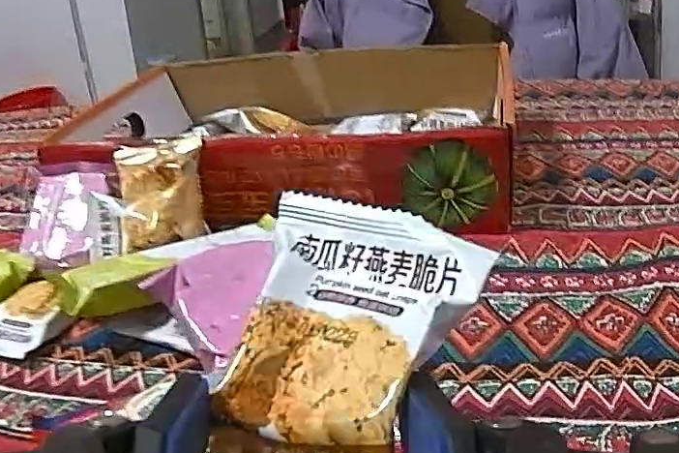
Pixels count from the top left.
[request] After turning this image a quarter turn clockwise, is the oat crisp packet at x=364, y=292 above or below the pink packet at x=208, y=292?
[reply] below
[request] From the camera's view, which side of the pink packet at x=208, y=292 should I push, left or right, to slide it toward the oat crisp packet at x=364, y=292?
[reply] left
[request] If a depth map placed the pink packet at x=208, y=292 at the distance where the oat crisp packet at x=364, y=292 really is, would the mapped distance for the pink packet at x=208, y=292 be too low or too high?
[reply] too low
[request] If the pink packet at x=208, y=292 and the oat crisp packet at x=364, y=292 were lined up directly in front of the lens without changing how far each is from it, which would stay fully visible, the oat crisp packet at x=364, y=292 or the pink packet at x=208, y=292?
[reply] the oat crisp packet
